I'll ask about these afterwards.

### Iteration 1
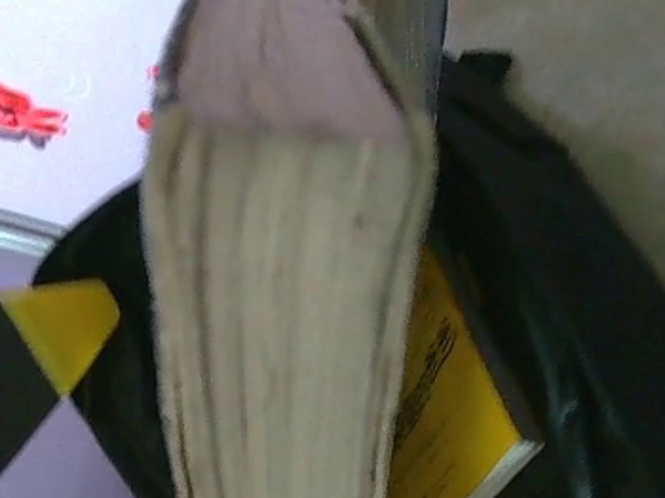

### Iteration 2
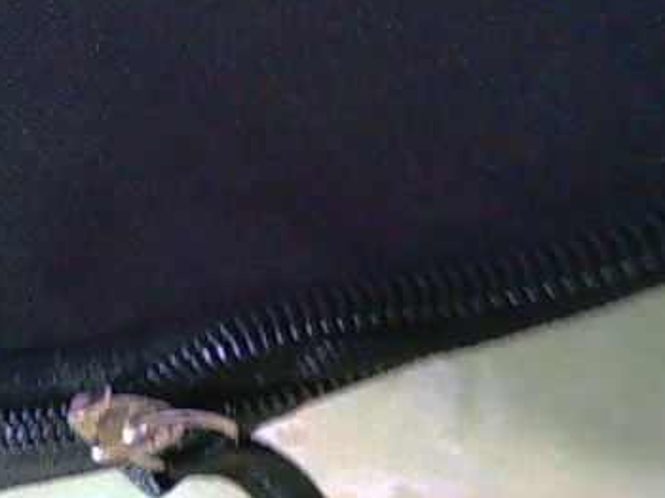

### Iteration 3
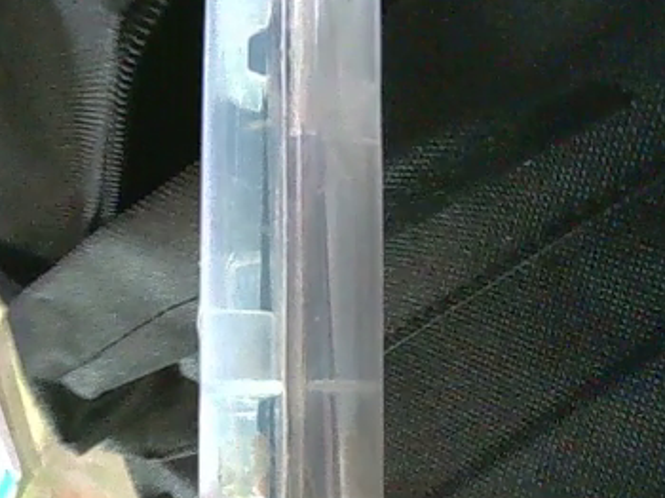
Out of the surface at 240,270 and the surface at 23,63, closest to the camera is the surface at 240,270.
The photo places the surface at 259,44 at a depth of 7 centimeters.
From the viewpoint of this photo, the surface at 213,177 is 7 centimeters away.
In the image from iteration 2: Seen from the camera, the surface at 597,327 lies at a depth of 15 centimeters.
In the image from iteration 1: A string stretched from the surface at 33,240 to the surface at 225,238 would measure 94 centimeters.
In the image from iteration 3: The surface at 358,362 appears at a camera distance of 7 centimeters.
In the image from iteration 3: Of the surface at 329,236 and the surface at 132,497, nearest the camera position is the surface at 329,236.
